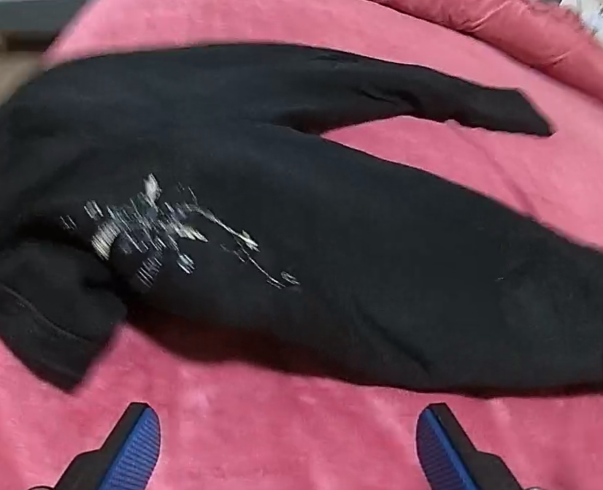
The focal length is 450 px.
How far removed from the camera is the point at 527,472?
22.4 centimetres

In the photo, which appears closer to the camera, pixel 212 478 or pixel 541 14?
pixel 212 478

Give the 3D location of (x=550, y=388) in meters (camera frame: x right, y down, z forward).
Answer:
(0.182, 0.100, 0.278)

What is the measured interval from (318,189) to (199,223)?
8.8 centimetres

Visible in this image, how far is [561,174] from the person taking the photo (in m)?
0.580

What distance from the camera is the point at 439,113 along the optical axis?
555 millimetres

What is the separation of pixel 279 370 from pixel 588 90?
5.052 ft

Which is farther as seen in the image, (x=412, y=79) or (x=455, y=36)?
(x=455, y=36)

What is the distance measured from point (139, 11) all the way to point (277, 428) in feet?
2.140

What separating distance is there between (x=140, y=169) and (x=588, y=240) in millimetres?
486

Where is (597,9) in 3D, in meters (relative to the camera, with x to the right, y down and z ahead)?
(1.632, -1.342, 1.826)

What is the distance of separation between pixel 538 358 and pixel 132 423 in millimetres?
283

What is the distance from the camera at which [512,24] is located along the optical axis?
112.0 centimetres

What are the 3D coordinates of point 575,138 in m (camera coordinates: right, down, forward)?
(0.554, -0.226, 0.769)

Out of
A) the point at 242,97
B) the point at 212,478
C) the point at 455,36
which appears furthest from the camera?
the point at 455,36

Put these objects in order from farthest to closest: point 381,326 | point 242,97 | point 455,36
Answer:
point 455,36 → point 242,97 → point 381,326

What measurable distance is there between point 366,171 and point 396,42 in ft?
1.885

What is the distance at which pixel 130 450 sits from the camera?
0.293ft

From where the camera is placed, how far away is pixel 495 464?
0.267 ft

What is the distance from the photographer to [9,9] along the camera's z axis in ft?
3.998

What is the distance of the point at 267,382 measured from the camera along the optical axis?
9.47 inches

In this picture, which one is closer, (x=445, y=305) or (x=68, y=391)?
(x=68, y=391)

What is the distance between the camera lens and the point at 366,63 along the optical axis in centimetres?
52.6
